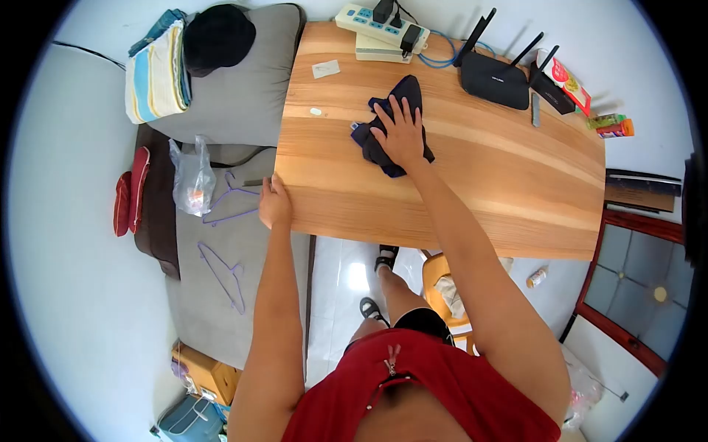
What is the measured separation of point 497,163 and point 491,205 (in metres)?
0.110

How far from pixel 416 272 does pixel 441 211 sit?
3.324ft

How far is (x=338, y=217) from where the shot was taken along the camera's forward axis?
1.711ft

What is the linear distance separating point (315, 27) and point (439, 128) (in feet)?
1.464

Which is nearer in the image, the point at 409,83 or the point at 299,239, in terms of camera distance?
the point at 409,83

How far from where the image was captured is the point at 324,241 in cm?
129.4

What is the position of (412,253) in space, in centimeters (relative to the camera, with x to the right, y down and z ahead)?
(32.9, 25.4, 125.0)

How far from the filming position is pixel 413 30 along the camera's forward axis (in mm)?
368

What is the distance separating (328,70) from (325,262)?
105.3 cm

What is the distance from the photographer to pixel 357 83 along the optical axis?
0.497 metres

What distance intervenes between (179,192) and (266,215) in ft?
2.408

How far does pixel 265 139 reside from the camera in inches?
28.34

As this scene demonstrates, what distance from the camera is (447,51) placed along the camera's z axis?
0.474 m

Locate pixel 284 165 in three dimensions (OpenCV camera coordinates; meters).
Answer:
(-0.171, -0.106, 0.526)

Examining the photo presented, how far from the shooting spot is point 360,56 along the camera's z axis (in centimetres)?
46.8

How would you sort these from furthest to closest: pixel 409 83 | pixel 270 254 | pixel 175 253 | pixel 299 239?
1. pixel 175 253
2. pixel 299 239
3. pixel 409 83
4. pixel 270 254

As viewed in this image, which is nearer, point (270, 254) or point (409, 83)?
point (270, 254)

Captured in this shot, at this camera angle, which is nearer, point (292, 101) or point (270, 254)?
point (270, 254)

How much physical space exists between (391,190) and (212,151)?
0.910 meters

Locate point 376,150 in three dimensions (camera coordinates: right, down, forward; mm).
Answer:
(49, -132, 500)

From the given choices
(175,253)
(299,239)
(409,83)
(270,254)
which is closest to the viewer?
(270,254)

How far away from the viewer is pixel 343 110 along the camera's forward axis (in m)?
0.506

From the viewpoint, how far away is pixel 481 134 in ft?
1.611
